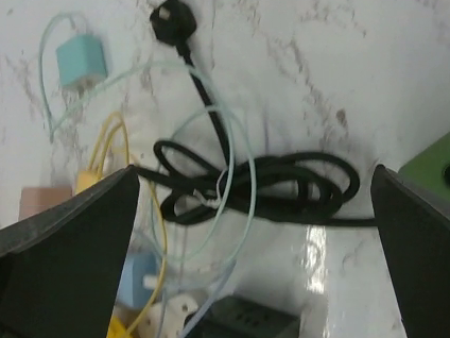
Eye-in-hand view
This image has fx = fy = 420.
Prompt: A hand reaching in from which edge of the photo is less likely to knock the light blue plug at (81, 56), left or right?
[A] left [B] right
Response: [B] right

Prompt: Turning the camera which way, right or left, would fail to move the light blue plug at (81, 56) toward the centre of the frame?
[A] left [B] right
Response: [B] right

